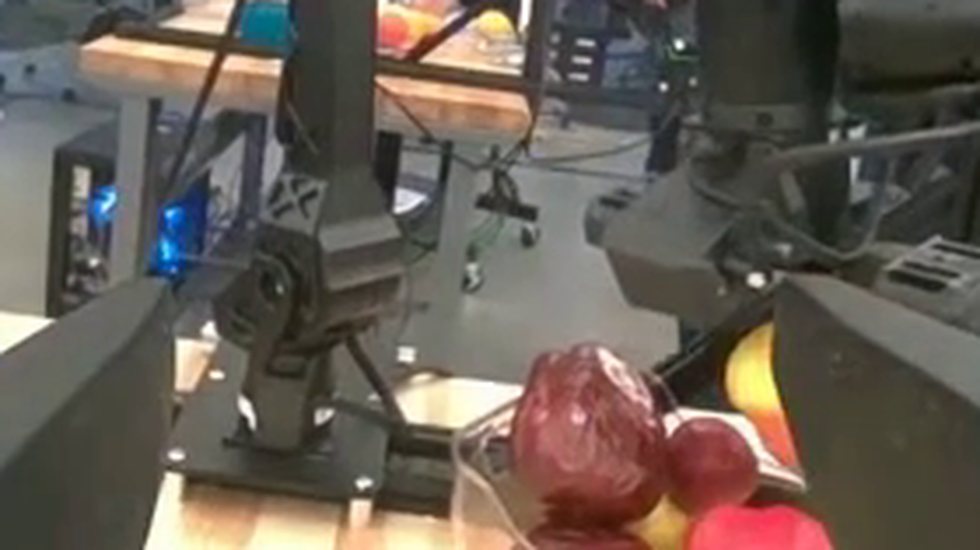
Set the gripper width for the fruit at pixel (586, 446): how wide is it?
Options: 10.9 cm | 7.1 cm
7.1 cm
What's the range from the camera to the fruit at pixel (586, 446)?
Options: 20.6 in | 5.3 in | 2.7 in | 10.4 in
20.6 in
